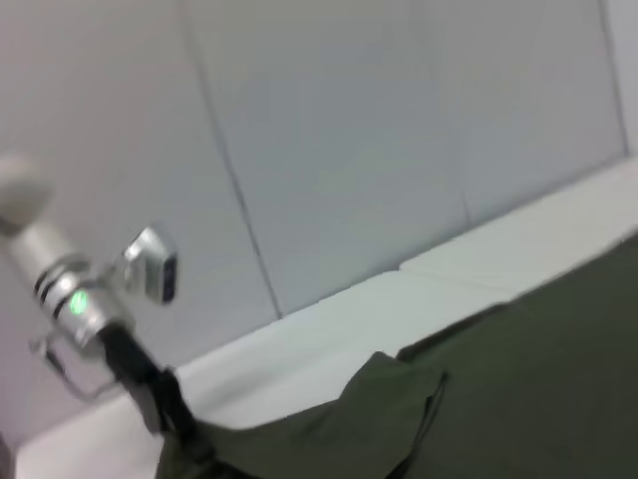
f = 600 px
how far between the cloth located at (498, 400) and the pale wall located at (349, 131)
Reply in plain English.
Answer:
The actual distance between the cloth located at (498, 400) and the pale wall located at (349, 131) is close to 55.5 cm.
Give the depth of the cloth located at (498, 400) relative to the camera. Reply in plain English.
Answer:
In camera coordinates, the cloth located at (498, 400) has a depth of 52.2 cm.
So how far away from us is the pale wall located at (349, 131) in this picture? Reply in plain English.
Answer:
In camera coordinates, the pale wall located at (349, 131) has a depth of 96.6 cm.
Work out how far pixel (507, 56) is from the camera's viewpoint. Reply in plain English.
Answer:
The z-distance from the camera to pixel (507, 56) is 107.5 cm.
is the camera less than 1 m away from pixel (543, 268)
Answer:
Yep.
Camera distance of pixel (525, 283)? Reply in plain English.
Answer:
Relative to the camera, pixel (525, 283) sits at a depth of 75.4 cm.
